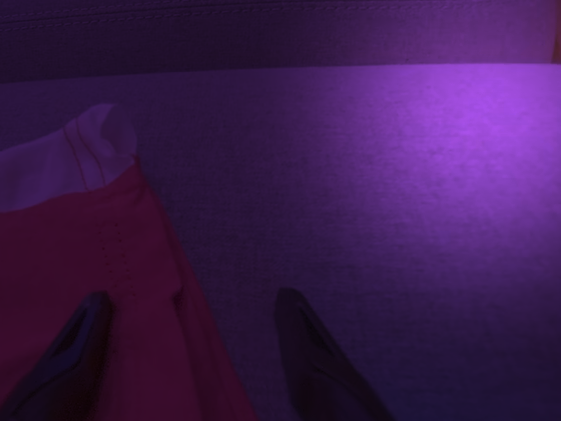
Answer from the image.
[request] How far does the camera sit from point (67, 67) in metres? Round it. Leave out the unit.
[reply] 0.29
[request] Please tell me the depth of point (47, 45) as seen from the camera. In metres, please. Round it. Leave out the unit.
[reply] 0.28
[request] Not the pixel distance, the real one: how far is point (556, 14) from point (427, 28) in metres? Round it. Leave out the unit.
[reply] 0.10
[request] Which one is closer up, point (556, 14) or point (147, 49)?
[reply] point (147, 49)
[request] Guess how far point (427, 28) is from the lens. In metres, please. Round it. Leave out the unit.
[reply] 0.31
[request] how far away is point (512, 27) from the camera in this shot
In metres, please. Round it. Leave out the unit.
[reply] 0.32
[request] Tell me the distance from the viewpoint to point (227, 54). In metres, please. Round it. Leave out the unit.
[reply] 0.30
